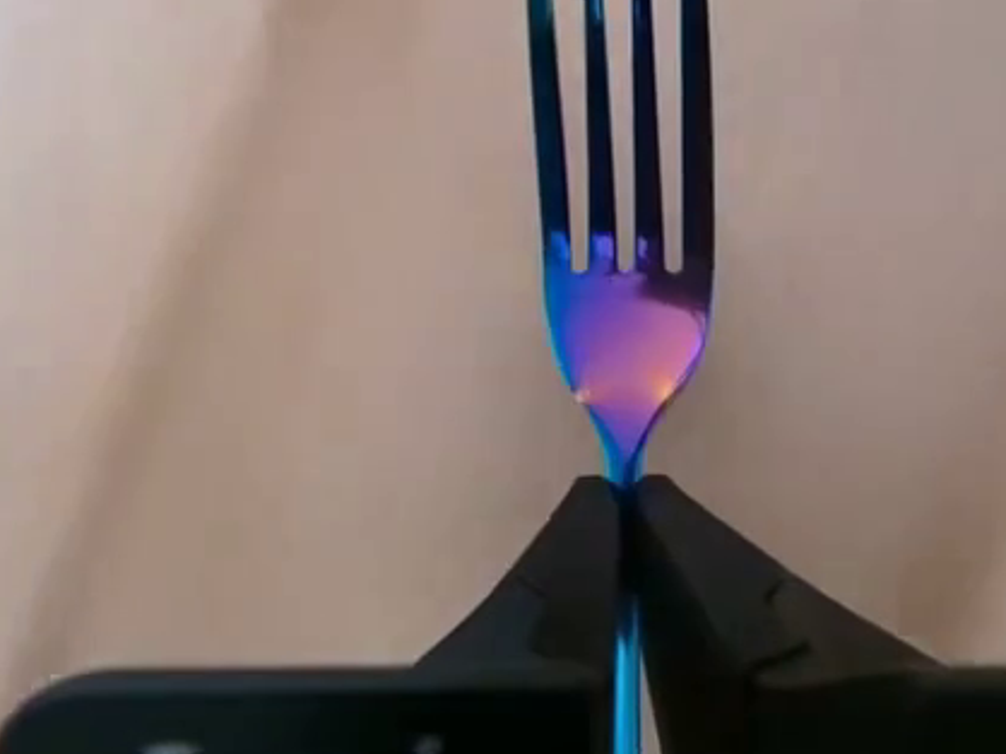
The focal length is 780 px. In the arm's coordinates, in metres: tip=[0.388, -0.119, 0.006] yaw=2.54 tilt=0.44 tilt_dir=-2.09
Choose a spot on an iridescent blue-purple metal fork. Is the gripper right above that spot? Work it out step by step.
Iridescent blue-purple metal fork: pixel (622, 304)
Going straight down, the gripper lands at: (626, 514)
Offset right in the image ≈ 0.000 m
Offset up in the image ≈ 0.029 m
Image right, in the arm's axes = (cos(yaw), sin(yaw)) = (cos(2.54), sin(2.54)) = (-0.824, 0.566)
Image up, in the arm's axes = (-sin(yaw), cos(yaw)) = (-0.566, -0.824)
Move = offset right × image right + offset up × image up = 0.000 × (-0.824, 0.566) + 0.029 × (-0.566, -0.824) = (-0.016, -0.024) m
Target = tip + move = (0.388, -0.119) + (-0.016, -0.024) = (0.372, -0.143) m
Distance to move = √((-0.016)² + (-0.024)²) = 0.029 m
Lined up (within 0.02 m)? 0.029 ≥ 0.02, so no
